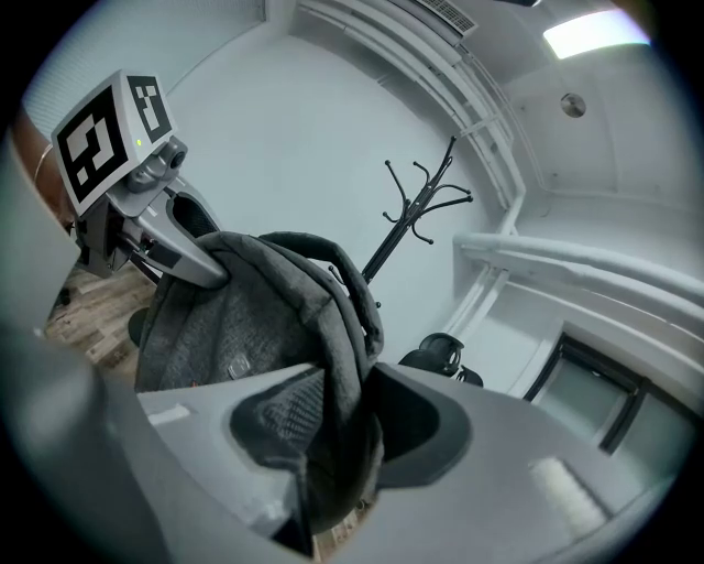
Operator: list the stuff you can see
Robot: backpack, coat rack, grippers, pipes, ceiling light, wood-look floor, window
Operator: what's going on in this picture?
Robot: a gripper is holding a dark grey backpack in a white-walled room, with a second gripper carrying black and white markers also at the bag.
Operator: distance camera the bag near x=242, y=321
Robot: Looks like 0.12 meters.
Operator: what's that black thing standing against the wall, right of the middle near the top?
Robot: it's a black coat rack with curved hooks.
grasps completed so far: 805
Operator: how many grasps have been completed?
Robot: 805 grasps
